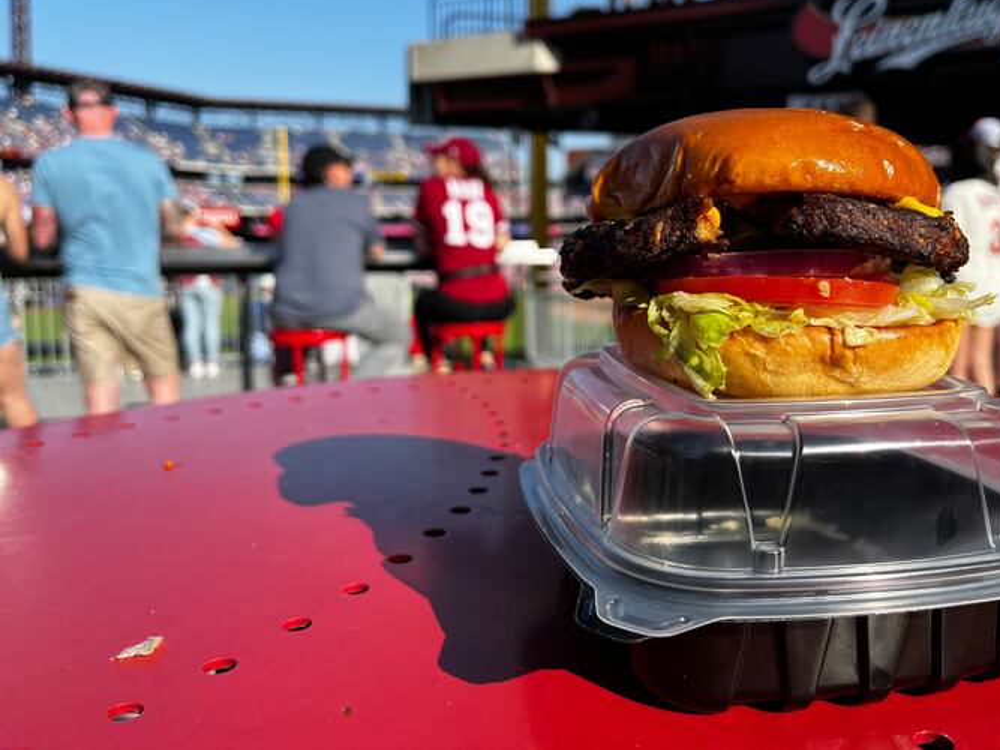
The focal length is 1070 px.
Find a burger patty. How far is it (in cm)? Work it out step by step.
Pixel: (762, 233)
Opposite edges: (564, 245), (957, 227)
Apparent size = sqrt((957 - 564)^2 + (245 - 227)^2) = 393 px
Real size: about 12.8 cm
Depth = focal length * real size / apparent size = 1070 * 12.8 / 393 = 34.8 cm
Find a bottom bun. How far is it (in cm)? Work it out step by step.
Pixel: (805, 359)
Opposite edges: (622, 350), (949, 362)
Apparent size = sqrt((949 - 622)^2 + (362 - 350)^2) = 327 px
Real size: about 10.3 cm
Depth = focal length * real size / apparent size = 1070 * 10.3 / 327 = 33.7 cm
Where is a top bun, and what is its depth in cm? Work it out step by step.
Pixel: (762, 161)
Opposite edges: (603, 167), (921, 155)
Apparent size = sqrt((921 - 603)^2 + (167 - 155)^2) = 318 px
Real size: about 10.2 cm
Depth = focal length * real size / apparent size = 1070 * 10.2 / 318 = 34.3 cm
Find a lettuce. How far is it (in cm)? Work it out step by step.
Pixel: (733, 314)
Opposite edges: (658, 335), (994, 299)
Apparent size = sqrt((994 - 658)^2 + (335 - 299)^2) = 338 px
Real size: about 10.7 cm
Depth = focal length * real size / apparent size = 1070 * 10.7 / 338 = 33.9 cm
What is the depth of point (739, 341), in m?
0.329
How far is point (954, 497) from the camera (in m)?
0.280
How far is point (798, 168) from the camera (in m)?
0.334
